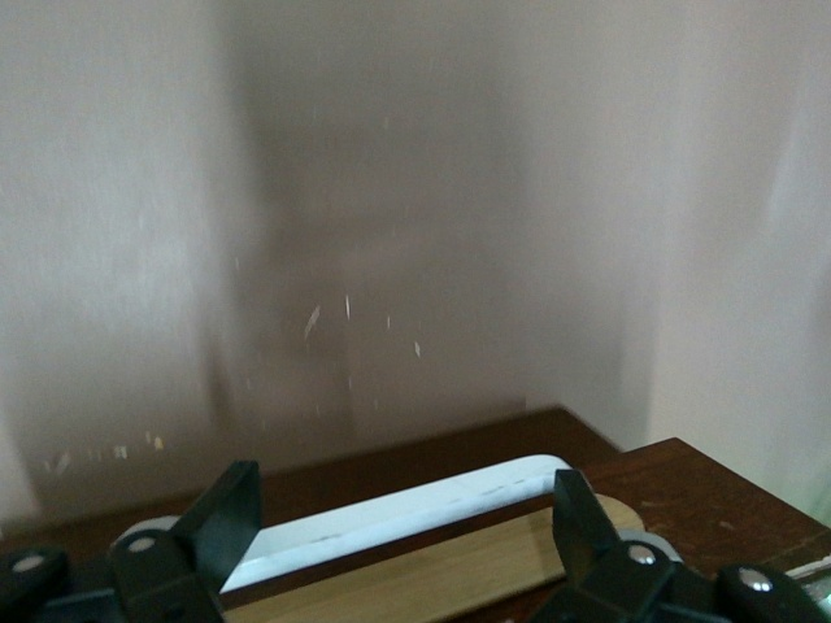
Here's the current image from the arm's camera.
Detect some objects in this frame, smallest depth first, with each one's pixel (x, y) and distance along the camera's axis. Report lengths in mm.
white plastic bar: [326, 536], 164 mm
light wooden board: [466, 573], 178 mm

